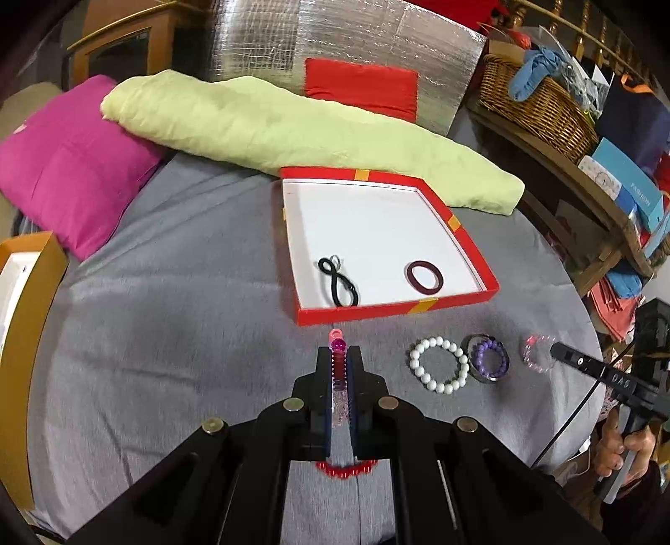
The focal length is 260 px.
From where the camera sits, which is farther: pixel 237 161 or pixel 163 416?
pixel 237 161

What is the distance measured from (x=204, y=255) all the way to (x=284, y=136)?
0.710 ft

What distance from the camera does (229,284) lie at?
25.3 centimetres

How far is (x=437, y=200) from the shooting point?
40.6cm

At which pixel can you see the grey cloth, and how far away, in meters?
(176, 335), 0.205 meters

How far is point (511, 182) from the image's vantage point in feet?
1.556

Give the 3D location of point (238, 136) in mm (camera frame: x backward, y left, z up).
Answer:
(-308, 139, 220)

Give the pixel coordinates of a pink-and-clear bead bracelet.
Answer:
(337, 346)

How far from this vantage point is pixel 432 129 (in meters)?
0.860

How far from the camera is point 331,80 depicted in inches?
26.18

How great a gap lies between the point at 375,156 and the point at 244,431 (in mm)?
443

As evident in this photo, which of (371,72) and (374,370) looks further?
(371,72)

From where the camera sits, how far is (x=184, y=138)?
288 millimetres

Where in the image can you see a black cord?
(340,283)

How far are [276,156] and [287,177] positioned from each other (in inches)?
1.67

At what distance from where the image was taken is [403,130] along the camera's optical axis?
0.456m

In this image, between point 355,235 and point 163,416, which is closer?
point 163,416

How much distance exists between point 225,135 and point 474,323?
427 mm

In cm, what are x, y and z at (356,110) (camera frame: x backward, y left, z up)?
(-55.2, -5.7, 45.8)

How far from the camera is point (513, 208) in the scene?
1.698ft

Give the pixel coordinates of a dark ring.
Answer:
[424,275]
